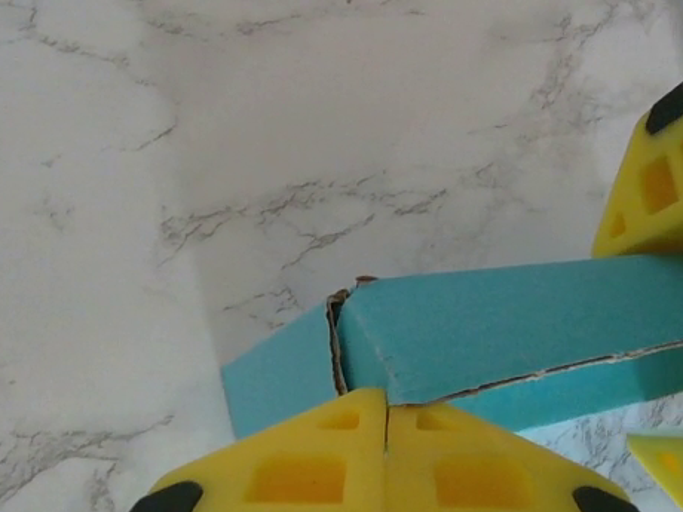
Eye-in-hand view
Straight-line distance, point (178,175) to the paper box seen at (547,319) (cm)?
Measured point to point, point (178,175) and the paper box seen at (547,319) are 16.8 cm apart.
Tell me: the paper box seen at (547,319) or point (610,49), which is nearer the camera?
Comparing the paper box seen at (547,319) and point (610,49), the smaller distance from the camera belongs to the paper box seen at (547,319).
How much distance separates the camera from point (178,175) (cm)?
Seen from the camera, point (178,175) lies at a depth of 22.8 cm.
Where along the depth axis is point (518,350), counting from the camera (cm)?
The distance between the lens and point (518,350) is 9.1 cm.
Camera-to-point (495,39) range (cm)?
Point (495,39) appears at a camera distance of 30.0 cm.
